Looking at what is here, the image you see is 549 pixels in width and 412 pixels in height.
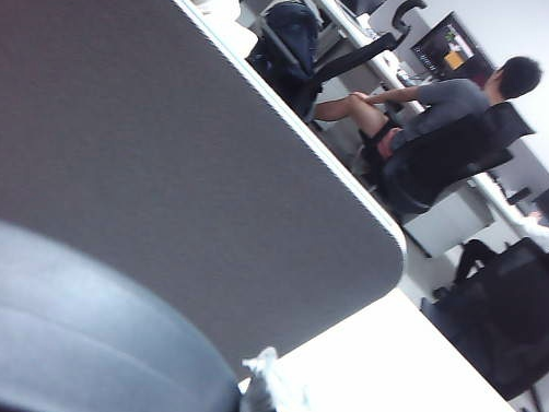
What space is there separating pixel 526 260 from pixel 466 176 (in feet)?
3.386

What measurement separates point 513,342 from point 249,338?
1.588 meters

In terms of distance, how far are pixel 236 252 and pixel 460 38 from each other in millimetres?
3343

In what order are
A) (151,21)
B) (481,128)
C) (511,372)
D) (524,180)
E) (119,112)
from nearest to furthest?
(151,21), (119,112), (511,372), (481,128), (524,180)

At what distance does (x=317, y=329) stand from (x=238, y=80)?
0.184 metres

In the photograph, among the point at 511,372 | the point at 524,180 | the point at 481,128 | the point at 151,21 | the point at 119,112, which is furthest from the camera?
the point at 524,180

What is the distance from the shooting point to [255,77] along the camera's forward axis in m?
0.303

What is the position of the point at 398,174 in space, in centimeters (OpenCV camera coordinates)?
(71.3, -18.2, 284.0)

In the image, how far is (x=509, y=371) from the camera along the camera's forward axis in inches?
65.08

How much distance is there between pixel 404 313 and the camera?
3.737ft

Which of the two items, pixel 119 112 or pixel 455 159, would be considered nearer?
pixel 119 112

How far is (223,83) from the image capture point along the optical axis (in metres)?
0.296

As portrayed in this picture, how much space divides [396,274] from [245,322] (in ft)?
0.386

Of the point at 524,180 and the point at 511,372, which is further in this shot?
the point at 524,180

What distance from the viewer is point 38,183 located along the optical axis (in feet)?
1.154

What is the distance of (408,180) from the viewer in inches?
111.49

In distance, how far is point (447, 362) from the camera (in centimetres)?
115.3

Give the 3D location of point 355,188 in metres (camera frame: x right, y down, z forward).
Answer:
(0.052, -0.011, 0.317)

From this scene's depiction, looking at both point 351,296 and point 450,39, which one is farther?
point 450,39

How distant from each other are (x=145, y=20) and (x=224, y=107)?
68 millimetres

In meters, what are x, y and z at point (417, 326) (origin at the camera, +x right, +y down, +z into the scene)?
(0.326, 0.274, 1.149)

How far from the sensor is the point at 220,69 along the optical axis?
0.293m

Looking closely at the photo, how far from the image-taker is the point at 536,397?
8.943 ft
